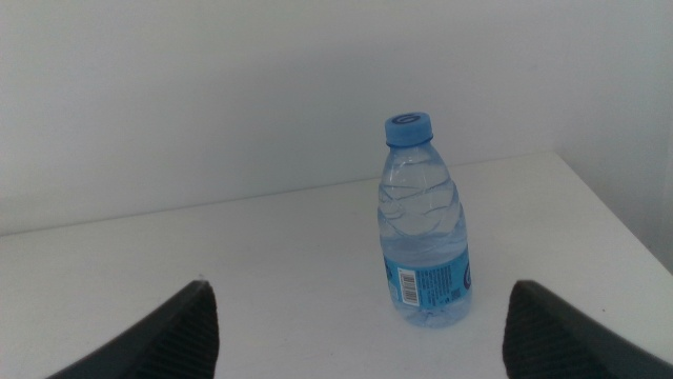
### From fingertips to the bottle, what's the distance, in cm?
21.9 cm

